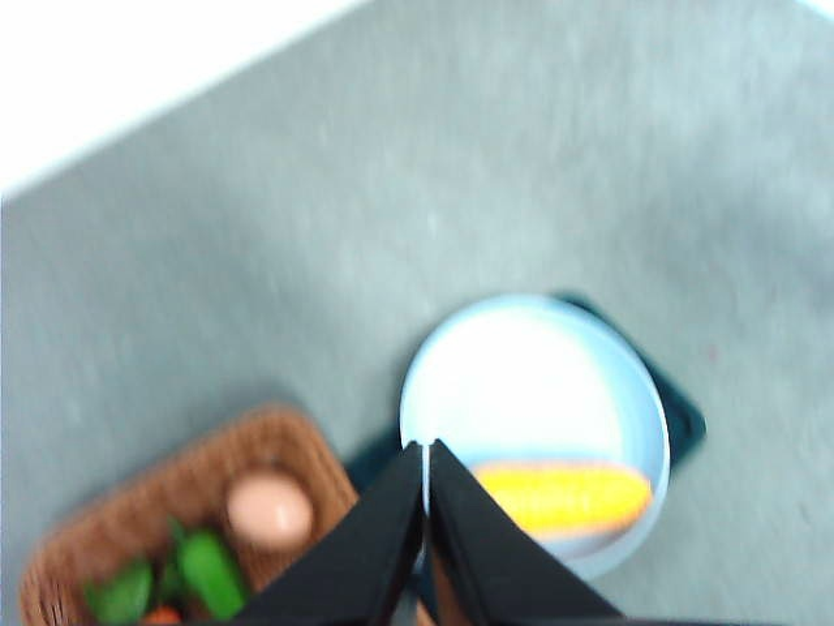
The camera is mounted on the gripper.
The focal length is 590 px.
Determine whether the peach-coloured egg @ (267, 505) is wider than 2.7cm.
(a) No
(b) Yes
b
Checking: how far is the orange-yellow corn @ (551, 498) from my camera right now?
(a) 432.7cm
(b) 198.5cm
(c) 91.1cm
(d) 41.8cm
d
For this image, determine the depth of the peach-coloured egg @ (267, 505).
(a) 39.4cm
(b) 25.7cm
a
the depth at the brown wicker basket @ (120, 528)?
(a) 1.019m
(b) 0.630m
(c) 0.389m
c
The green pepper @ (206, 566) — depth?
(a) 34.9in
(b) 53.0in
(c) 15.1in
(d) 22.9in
c
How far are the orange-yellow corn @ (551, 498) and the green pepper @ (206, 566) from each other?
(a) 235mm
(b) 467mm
a
